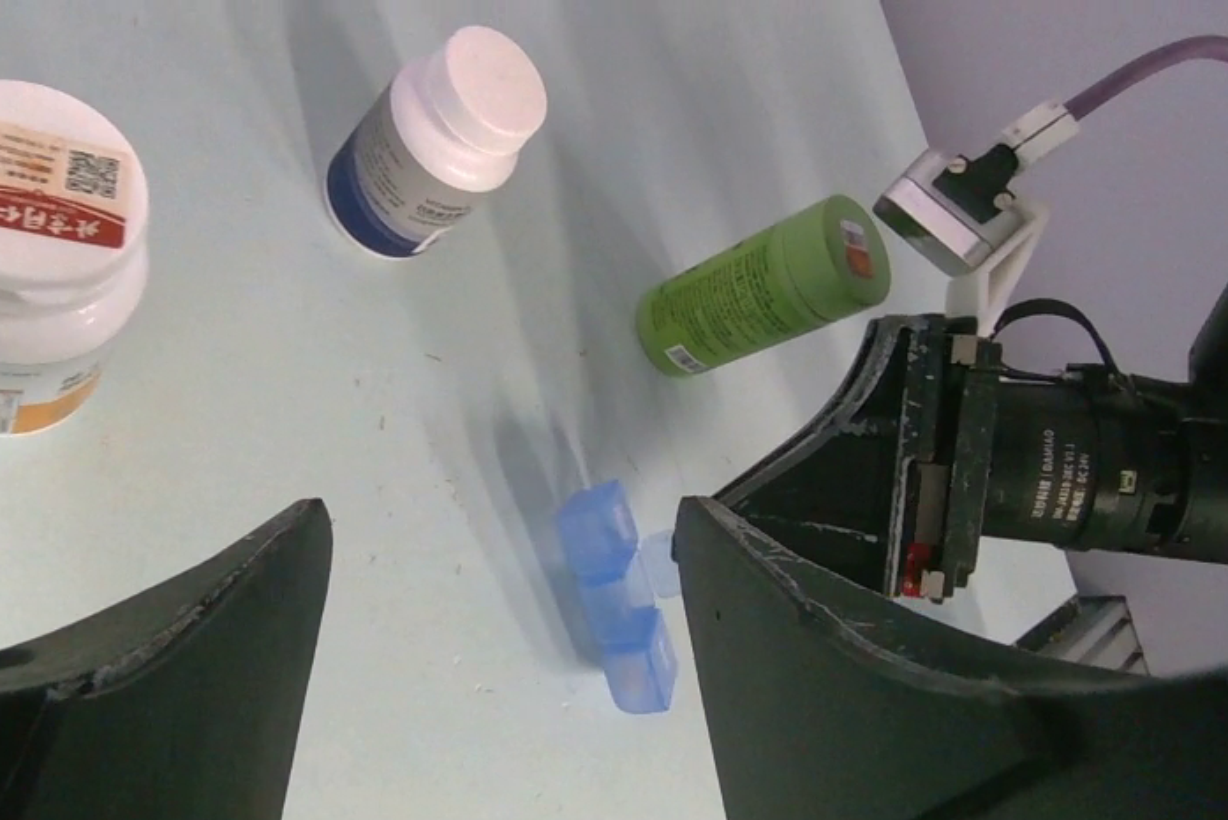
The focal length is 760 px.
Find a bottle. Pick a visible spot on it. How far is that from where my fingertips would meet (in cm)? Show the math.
Where the fingertips would meet: pixel (502, 521), depth: about 14.9 cm
Bottle: pixel (425, 157), depth: about 24.7 cm
Forward = object depth - fingertip depth = 24.7 - 14.9 = 9.8 cm
Right of the fingertips: about -2.6 cm
Down from the fingertips: about -10.6 cm
Distance = sqrt(forward^2 + right^2 + down^2) = sqrt(9.8^2 + (-2.6)^2 + (-10.6)^2) = 14.7 cm
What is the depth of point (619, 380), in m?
0.364
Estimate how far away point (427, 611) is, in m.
0.278
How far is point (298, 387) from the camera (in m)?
0.269
